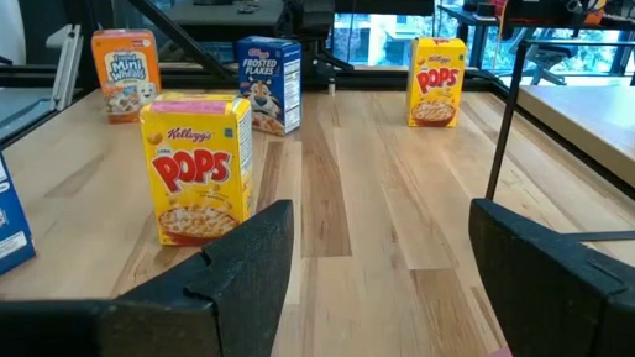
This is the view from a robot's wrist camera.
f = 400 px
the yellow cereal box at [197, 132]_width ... 0.078 m.
